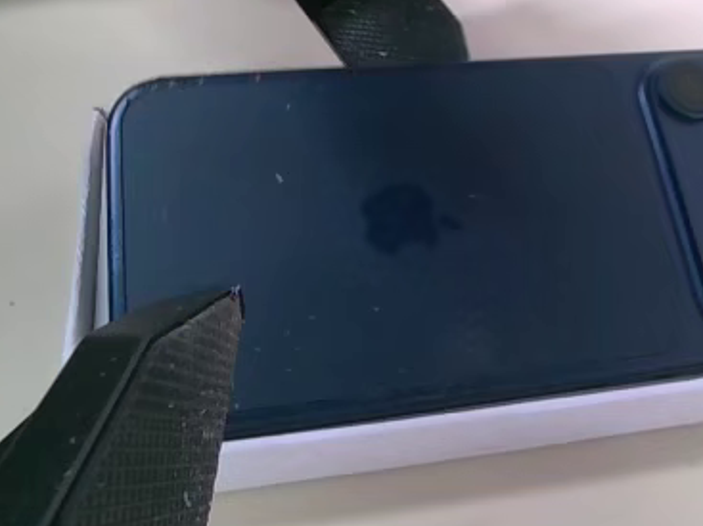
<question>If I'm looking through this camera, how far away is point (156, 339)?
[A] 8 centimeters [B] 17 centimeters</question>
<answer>[A] 8 centimeters</answer>
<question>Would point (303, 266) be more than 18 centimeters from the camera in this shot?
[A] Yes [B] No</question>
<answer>[B] No</answer>
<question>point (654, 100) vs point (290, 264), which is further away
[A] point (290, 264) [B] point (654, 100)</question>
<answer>[B] point (654, 100)</answer>
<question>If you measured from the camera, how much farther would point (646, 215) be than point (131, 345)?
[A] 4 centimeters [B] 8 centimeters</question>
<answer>[B] 8 centimeters</answer>
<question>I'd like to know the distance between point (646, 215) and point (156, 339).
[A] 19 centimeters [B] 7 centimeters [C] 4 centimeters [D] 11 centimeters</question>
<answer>[D] 11 centimeters</answer>
